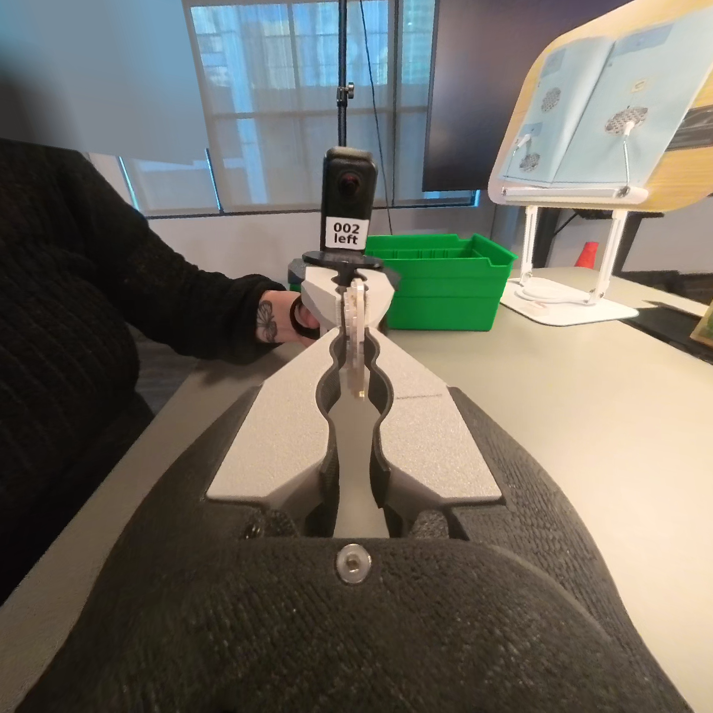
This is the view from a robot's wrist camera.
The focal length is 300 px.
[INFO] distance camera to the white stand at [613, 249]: 43.0 cm.
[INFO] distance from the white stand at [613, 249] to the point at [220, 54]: 303.3 cm.
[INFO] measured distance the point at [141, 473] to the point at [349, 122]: 292.7 cm.
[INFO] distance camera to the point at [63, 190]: 26.1 cm.
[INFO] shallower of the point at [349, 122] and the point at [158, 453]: The point at [158, 453].
